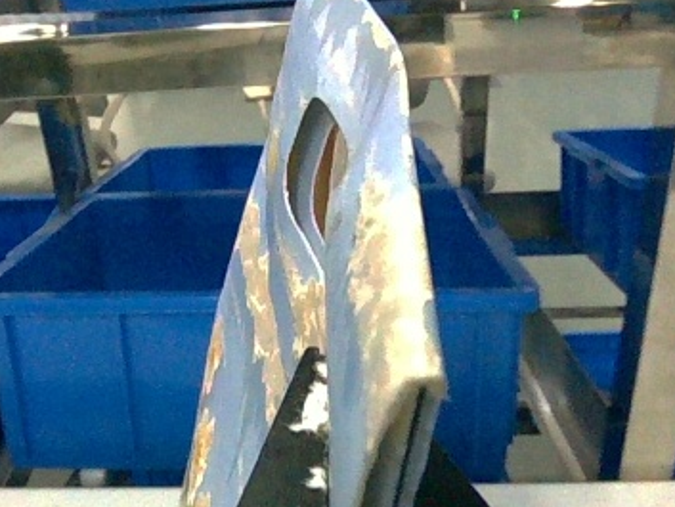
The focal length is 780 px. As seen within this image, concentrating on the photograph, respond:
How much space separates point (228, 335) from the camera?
0.176m

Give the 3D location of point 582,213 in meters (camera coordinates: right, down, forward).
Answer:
(0.340, -0.058, 1.112)

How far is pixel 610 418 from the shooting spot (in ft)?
1.951

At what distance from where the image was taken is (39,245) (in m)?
0.751

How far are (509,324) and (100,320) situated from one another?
0.323 m

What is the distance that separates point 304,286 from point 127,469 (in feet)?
2.064

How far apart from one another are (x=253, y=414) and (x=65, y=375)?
541mm

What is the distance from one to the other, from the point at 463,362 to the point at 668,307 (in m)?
0.166

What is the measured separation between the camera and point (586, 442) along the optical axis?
70.5 centimetres

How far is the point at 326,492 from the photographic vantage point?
73mm

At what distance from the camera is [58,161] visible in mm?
1146

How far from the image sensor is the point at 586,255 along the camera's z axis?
112.7cm

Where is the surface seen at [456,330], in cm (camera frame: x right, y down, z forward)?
(9.0, 5.8, 61.0)

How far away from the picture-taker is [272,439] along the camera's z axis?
78 millimetres

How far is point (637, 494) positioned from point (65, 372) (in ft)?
1.464

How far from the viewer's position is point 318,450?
0.077 metres

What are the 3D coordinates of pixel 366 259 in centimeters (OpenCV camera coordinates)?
(0.3, 0.0, 7.5)
